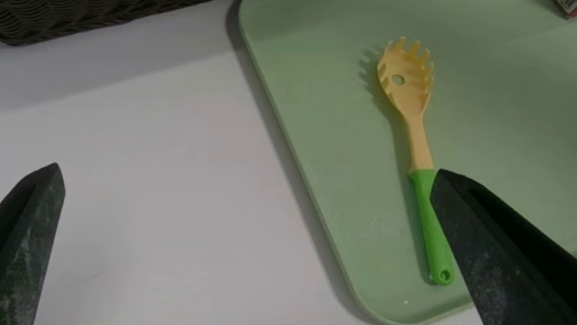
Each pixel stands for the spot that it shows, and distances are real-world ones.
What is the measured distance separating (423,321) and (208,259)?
136 millimetres

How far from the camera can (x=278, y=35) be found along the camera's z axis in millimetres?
384

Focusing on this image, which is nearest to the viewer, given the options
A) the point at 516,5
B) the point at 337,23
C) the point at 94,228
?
the point at 94,228

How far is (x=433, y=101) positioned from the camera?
15.33 inches

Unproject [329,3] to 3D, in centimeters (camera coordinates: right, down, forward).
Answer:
(3.0, -12.3, 40.6)

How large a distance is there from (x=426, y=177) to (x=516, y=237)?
24.5 cm

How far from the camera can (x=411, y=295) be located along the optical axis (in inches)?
12.88

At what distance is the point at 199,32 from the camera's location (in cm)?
37.6

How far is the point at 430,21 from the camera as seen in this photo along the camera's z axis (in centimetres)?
41.9

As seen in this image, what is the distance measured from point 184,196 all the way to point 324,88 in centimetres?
13.1

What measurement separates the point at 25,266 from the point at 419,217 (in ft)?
0.967

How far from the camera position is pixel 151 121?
13.36 inches

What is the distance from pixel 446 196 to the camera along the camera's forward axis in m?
0.129

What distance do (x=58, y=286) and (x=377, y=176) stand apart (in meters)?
0.223

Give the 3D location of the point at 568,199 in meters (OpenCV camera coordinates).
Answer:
(0.193, 0.027, 0.380)

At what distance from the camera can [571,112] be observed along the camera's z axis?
1.348 ft

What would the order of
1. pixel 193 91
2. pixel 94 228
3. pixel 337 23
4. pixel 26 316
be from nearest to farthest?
pixel 26 316 → pixel 94 228 → pixel 193 91 → pixel 337 23

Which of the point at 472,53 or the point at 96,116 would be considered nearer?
the point at 96,116

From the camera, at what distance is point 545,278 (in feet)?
0.321

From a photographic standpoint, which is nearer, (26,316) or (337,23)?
(26,316)

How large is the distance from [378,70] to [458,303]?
0.169 metres

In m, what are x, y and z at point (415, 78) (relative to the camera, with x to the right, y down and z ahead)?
(0.088, -0.059, 0.378)
